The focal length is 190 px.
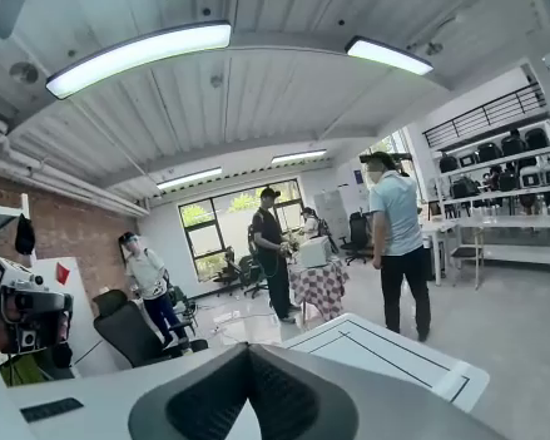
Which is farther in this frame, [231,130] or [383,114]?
[383,114]

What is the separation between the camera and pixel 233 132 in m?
2.945

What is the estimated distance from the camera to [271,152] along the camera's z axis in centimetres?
408.4

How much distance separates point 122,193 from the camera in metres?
3.173

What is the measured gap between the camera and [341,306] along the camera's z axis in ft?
6.502

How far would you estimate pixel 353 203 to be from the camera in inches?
228.60

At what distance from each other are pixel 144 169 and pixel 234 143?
1.581 m

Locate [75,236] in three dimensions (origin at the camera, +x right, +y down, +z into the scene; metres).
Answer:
(-2.735, 0.119, 1.788)

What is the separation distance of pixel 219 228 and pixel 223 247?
469 millimetres

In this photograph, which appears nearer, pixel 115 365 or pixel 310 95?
pixel 115 365

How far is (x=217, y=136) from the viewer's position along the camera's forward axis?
2873 millimetres

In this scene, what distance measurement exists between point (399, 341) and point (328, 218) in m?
4.921

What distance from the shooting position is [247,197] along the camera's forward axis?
4.733m

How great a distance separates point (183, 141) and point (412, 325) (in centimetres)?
379.3

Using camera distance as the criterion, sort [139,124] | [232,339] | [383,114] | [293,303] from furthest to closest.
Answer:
[383,114] → [293,303] → [232,339] → [139,124]

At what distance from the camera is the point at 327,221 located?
525.9cm

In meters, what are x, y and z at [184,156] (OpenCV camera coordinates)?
(-1.455, -1.101, 2.901)

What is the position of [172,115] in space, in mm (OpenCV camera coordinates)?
(-1212, -1332, 2037)

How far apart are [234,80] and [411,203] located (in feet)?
6.849

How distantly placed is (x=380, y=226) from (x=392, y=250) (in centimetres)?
22.0

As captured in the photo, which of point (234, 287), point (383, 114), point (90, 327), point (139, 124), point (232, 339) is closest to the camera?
point (90, 327)

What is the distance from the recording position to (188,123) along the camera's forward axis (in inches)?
91.04

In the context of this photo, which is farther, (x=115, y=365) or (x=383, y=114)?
(x=383, y=114)
